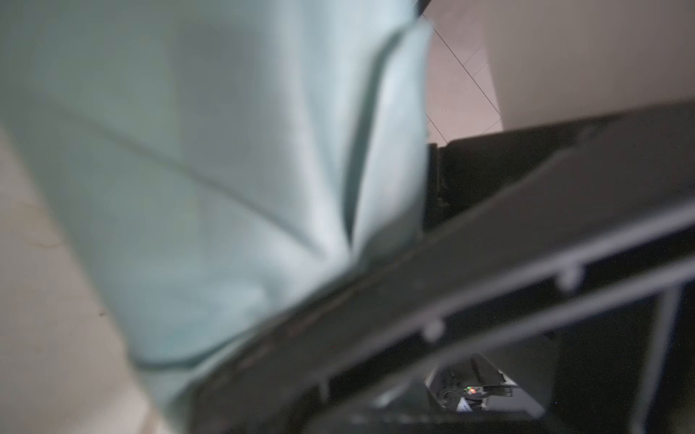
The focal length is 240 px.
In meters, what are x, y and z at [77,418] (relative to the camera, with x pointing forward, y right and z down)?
(0.116, -0.125, 0.086)

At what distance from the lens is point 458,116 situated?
67.9cm

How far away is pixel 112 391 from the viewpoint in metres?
0.125

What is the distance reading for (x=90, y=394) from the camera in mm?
121

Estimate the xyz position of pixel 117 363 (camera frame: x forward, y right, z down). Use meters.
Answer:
(0.130, -0.119, 0.068)

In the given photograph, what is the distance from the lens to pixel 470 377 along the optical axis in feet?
1.734

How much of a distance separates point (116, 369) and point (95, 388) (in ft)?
0.033

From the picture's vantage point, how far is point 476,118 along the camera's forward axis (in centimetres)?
64.9

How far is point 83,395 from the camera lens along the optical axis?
0.392 ft

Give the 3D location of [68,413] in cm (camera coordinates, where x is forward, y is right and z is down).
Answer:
(11.5, -12.8, 8.3)

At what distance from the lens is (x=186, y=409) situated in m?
0.063

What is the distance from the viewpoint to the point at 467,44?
612 millimetres

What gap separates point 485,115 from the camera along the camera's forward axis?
0.635 m

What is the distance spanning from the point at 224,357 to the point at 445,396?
0.076m
